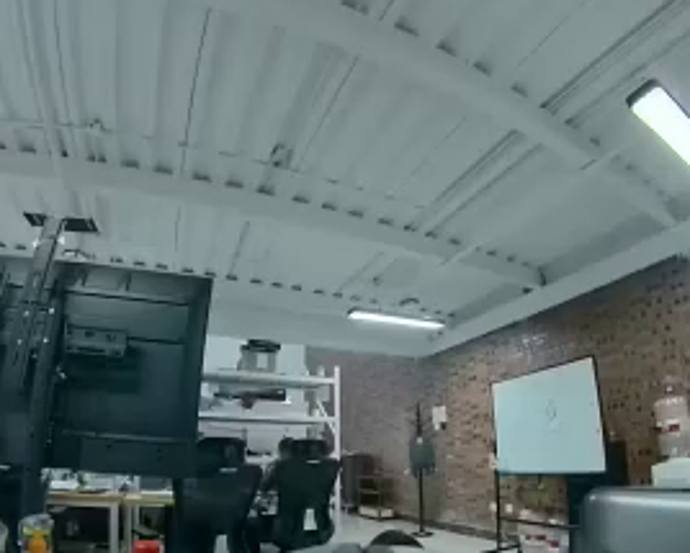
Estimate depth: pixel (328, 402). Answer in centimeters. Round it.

460

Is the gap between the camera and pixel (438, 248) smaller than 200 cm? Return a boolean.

false

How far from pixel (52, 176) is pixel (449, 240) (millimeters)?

3344

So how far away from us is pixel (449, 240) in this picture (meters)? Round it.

3.70

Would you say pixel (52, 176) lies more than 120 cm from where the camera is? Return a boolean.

true

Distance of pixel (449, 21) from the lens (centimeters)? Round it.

181

